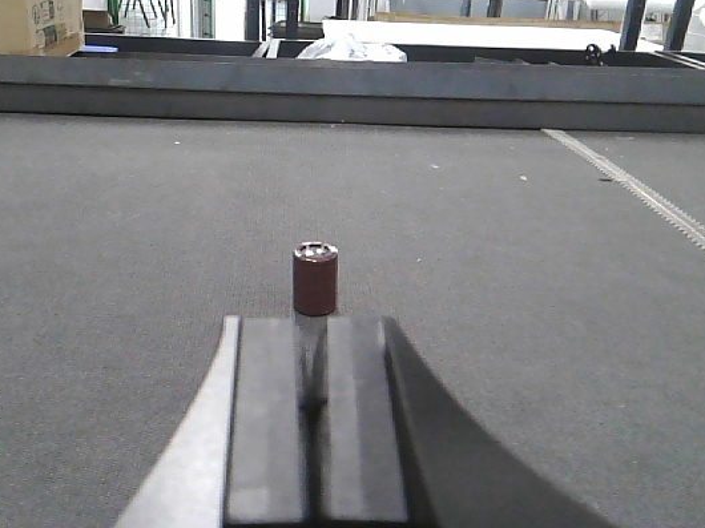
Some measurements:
The true length of the cylindrical capacitor, not its pixel size, is 4.9 centimeters.
The physical width of the cylindrical capacitor comes out to 2.9 centimeters.
As for the pale strip and the cylindrical capacitor, the farther away is the pale strip.
